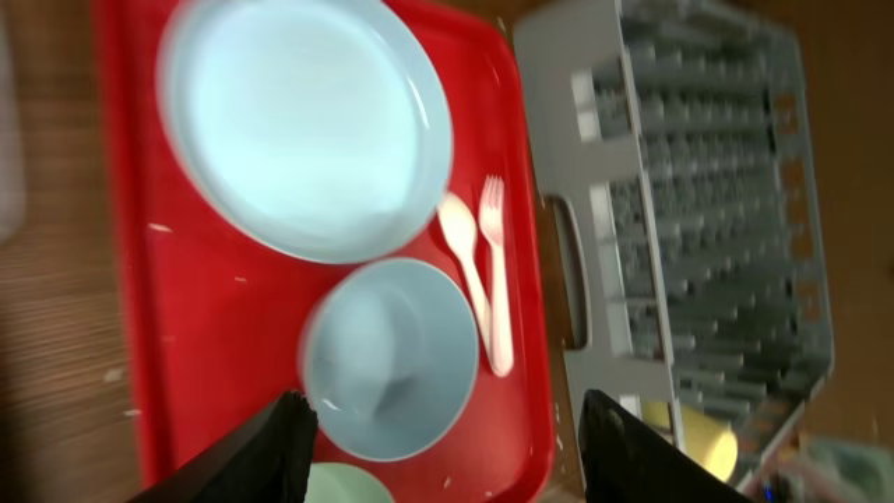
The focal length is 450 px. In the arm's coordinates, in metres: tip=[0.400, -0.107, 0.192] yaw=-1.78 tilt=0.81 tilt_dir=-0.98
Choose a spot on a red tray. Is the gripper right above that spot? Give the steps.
Red tray: at (221, 295)
Spot straight below the gripper: (235, 337)
Offset right in the image ≈ -0.008 m
Offset up in the image ≈ 0.024 m
Image right, in the arm's axes = (cos(yaw), sin(yaw)) = (cos(-1.78), sin(-1.78)) = (-0.208, -0.978)
Image up, in the arm's axes = (-sin(yaw), cos(yaw)) = (0.978, -0.208)
Move = offset right × image right + offset up × image up = -0.008 × (-0.208, -0.978) + 0.024 × (0.978, -0.208) = (0.025, 0.003) m
New position = tip + move = (0.400, -0.107) + (0.025, 0.003) = (0.425, -0.104) m
Distance to move = √(0.025² + 0.003²) = 0.025 m
Lined up (within 0.02 m)? 0.025 ≥ 0.02, so no
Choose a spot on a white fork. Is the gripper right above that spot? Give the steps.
White fork: at (492, 196)
Spot straight below the gripper: (235, 337)
Offset right in the image ≈ 0.194 m
Offset up in the image ≈ 0.109 m
Image right, in the arm's axes = (cos(yaw), sin(yaw)) = (cos(-1.78), sin(-1.78)) = (-0.208, -0.978)
Image up, in the arm's axes = (-sin(yaw), cos(yaw)) = (0.978, -0.208)
Move = offset right × image right + offset up × image up = 0.194 × (-0.208, -0.978) + 0.109 × (0.978, -0.208) = (0.066, -0.212) m
New position = tip + move = (0.400, -0.107) + (0.066, -0.212) = (0.466, -0.319) m
Distance to move = √(0.066² + (-0.212)²) = 0.222 m
Lined up (within 0.02 m)? 0.222 ≥ 0.02, so no
